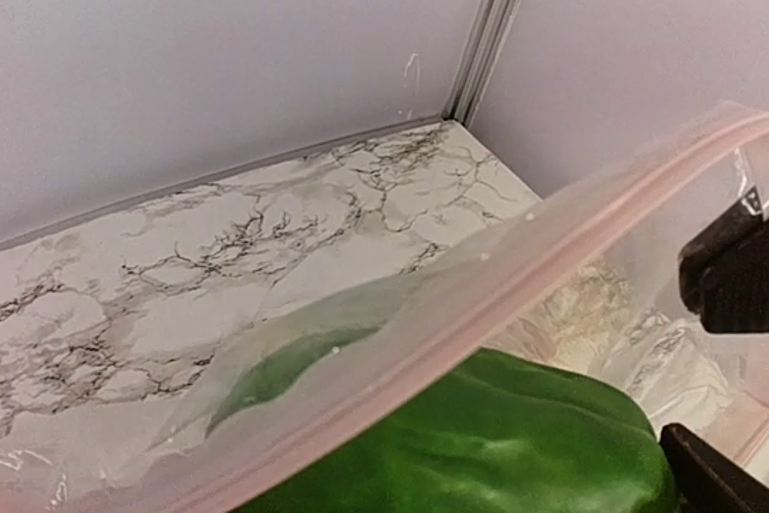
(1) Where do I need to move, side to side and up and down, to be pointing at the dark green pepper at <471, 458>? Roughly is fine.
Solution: Right 0.00 meters, up 0.02 meters.
